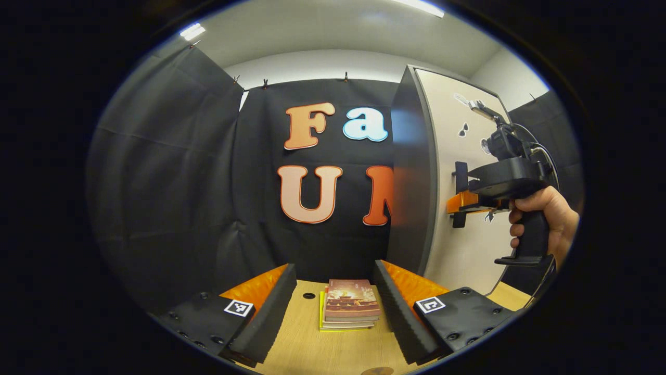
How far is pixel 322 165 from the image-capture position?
79.6cm

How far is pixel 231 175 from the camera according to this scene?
77.6cm

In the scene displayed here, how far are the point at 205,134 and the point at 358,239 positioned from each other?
959mm

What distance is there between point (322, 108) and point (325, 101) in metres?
0.07

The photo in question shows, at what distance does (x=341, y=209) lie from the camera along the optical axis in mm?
776

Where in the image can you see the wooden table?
(312, 349)

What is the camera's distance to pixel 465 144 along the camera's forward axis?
11.49 inches

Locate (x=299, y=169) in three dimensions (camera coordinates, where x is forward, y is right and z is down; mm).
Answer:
(798, -158, -110)

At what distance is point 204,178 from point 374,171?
2.651 feet

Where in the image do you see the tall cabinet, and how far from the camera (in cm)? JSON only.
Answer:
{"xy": [413, 172], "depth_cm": 41.3}

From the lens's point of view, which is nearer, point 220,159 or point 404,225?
point 404,225

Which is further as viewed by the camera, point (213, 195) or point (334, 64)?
point (334, 64)

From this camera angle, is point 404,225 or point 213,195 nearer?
point 404,225

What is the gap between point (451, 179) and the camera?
29.4 centimetres

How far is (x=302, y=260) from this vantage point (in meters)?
0.81

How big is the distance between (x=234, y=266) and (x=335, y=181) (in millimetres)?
753

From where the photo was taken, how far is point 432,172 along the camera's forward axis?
308mm

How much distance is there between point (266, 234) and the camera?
32.91 inches

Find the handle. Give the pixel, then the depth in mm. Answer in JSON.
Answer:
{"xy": [460, 182], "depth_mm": 256}

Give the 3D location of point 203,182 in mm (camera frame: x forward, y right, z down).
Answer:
(605, -600, -33)
